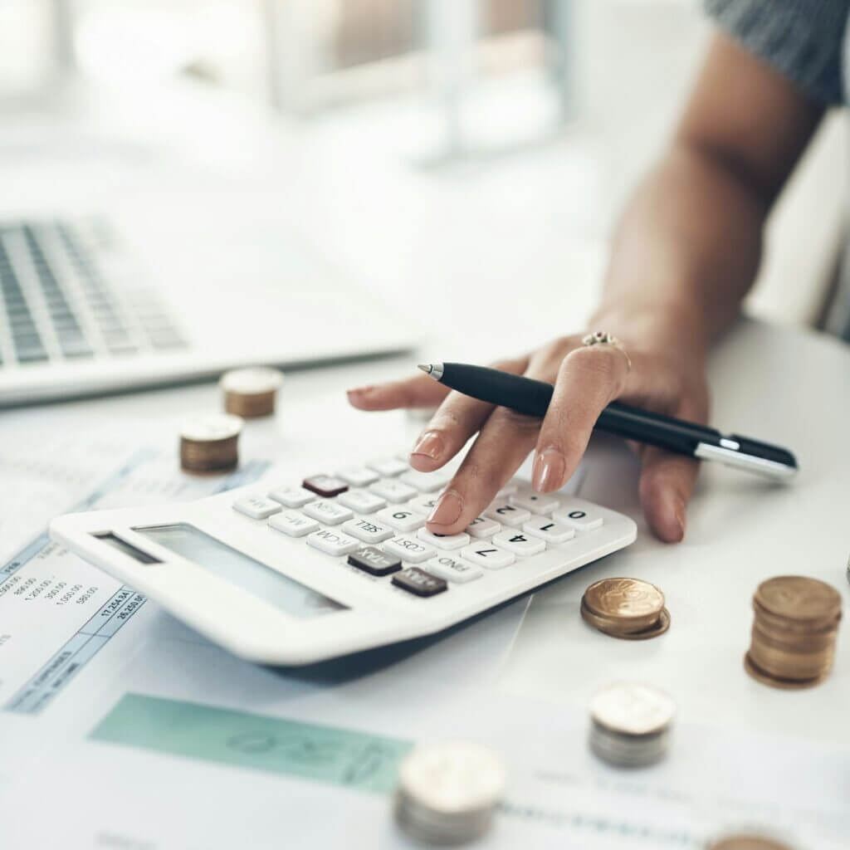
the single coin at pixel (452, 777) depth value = 14.8 inches
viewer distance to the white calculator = 18.0 inches
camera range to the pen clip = 21.1 inches
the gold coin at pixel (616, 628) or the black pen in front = The gold coin
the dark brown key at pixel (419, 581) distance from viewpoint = 17.2 inches
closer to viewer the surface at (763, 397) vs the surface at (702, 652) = The surface at (702, 652)
